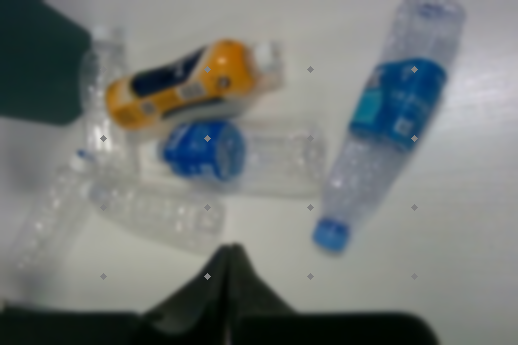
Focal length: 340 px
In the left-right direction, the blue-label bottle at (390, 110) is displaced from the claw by 126 millimetres to the right.
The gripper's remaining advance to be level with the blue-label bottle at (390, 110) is 156 millimetres.
